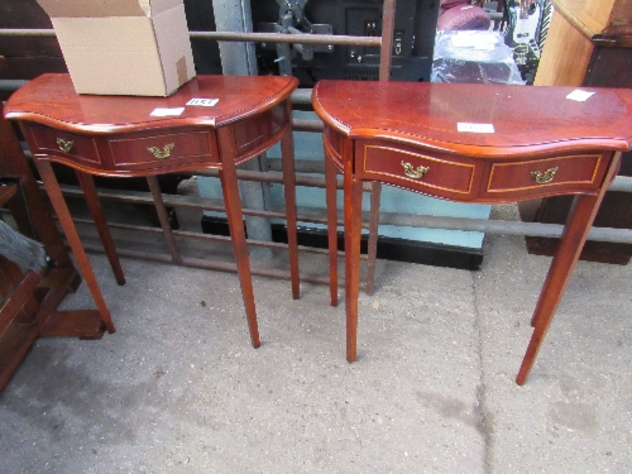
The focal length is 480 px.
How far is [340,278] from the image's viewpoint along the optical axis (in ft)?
6.35

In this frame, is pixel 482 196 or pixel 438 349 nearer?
pixel 482 196

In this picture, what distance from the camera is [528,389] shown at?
153cm

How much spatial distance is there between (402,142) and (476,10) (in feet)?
8.54

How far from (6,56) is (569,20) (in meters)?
2.30

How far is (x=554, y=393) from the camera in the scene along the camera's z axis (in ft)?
4.96

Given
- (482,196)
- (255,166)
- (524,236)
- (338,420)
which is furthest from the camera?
(524,236)

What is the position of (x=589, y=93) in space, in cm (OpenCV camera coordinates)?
(71, -38, 125)

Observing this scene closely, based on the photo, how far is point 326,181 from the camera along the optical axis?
1.50 m

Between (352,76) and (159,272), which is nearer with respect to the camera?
(352,76)

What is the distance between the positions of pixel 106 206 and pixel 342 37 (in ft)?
5.41

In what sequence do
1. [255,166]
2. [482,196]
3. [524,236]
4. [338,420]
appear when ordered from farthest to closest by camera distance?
1. [524,236]
2. [255,166]
3. [338,420]
4. [482,196]

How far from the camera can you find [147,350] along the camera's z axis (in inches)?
67.4

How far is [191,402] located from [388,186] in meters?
1.07

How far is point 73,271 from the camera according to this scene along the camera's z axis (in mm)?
1976

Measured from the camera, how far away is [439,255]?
79.1 inches

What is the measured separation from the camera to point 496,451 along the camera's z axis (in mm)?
1362

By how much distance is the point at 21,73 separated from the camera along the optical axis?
2053 millimetres

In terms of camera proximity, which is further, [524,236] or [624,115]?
[524,236]

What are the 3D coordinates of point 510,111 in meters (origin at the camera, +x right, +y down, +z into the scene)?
(0.47, -0.30, 1.16)

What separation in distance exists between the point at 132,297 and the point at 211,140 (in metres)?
1.00

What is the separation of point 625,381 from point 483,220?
2.27ft

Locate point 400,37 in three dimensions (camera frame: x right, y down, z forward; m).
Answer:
(0.27, -0.63, 1.51)
